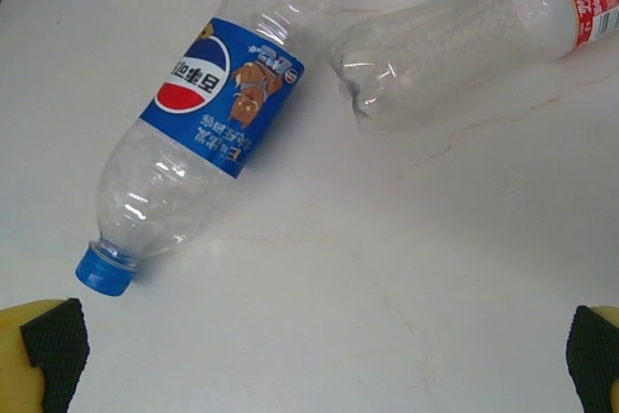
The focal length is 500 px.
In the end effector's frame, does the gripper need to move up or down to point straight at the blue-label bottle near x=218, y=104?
Go down.
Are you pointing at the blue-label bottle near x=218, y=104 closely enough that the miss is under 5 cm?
no
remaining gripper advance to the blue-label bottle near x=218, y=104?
Looks like 185 mm.
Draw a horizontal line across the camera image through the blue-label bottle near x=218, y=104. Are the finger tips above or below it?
The finger tips appear below the blue-label bottle near x=218, y=104 in the camera image.
